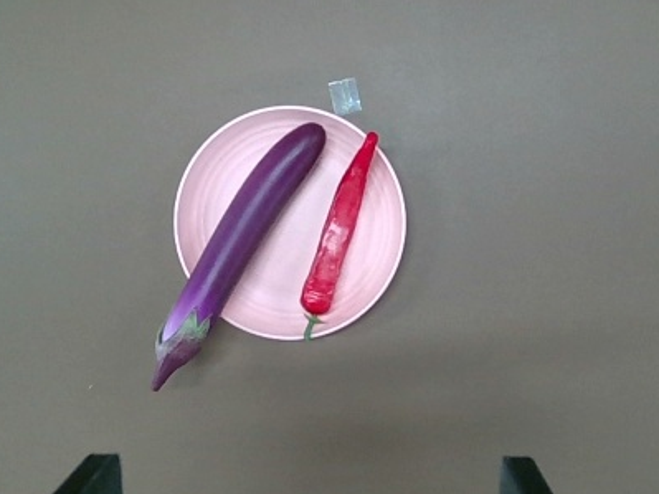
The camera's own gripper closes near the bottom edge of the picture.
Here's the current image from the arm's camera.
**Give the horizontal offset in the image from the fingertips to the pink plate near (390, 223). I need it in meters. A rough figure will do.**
0.04 meters right.

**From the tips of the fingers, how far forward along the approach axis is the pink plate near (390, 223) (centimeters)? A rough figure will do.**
38 centimeters.

